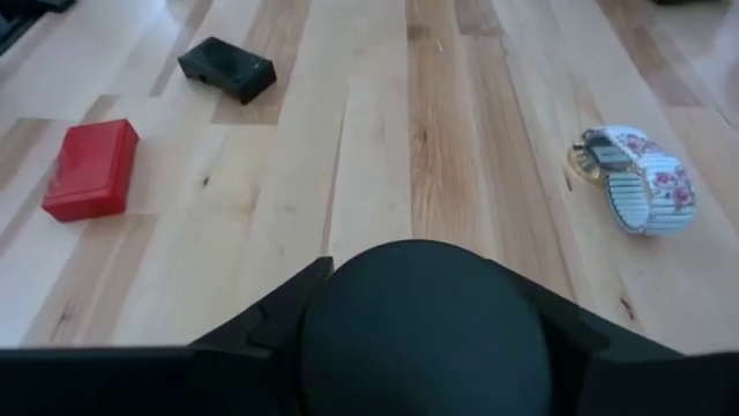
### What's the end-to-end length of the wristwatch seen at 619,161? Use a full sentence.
The maximum extent of the wristwatch seen at 619,161 is roughly 7.1 cm.

